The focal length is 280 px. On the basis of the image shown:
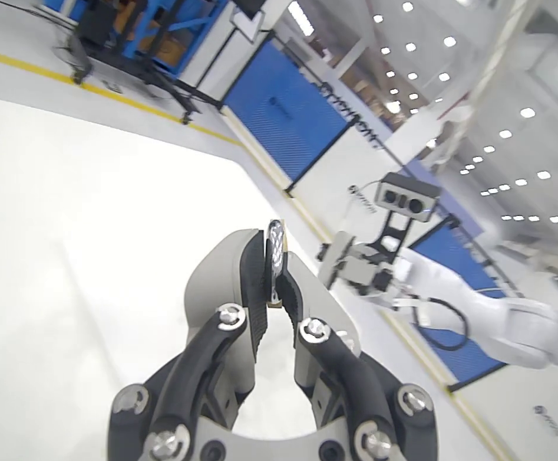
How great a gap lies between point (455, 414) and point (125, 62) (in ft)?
14.52

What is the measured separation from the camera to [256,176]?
10.834ft

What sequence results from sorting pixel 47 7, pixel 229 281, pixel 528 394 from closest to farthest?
pixel 229 281, pixel 47 7, pixel 528 394

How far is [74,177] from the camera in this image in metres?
0.36

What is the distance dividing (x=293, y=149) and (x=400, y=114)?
12.631 ft

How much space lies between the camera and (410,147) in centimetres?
550.4

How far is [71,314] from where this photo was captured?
25.0 centimetres

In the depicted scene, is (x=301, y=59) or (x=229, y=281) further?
(x=301, y=59)

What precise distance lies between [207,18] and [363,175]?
86.03 inches

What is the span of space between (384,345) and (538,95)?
4.75 m

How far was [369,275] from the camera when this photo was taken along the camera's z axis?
276 mm

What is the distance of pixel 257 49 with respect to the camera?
352.1 cm

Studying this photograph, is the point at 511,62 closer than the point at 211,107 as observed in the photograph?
No

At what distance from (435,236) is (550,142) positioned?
152.88 inches

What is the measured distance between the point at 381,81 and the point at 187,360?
288.60 inches

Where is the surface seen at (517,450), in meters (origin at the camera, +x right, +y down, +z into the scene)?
(2.631, 2.389, 2.651)

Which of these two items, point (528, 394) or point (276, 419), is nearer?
point (276, 419)

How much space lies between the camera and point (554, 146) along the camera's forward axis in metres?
4.67

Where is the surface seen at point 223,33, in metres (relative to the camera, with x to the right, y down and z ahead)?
(-0.592, -2.091, 3.133)

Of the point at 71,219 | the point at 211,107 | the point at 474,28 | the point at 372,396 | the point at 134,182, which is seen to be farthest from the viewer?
the point at 474,28

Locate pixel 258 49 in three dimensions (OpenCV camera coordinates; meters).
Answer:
(-0.248, -2.159, 3.518)

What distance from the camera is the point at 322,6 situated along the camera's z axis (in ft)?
18.43

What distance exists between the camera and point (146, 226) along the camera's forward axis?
0.40 m
